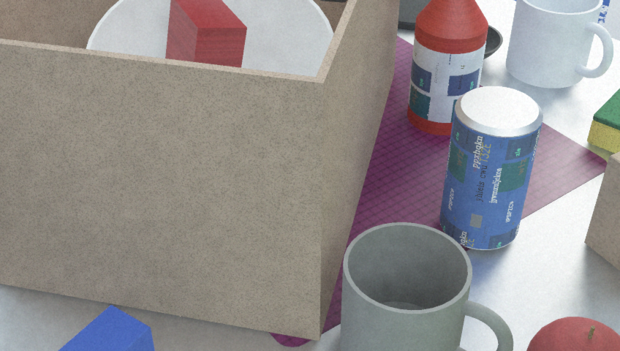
The depth at the can located at (489, 166) is 60 centimetres.
The z-distance from the camera to the mug located at (556, 42) is 82 centimetres.
A string stretched from the can located at (489, 166) to the mug located at (556, 42) would measure 28 centimetres.
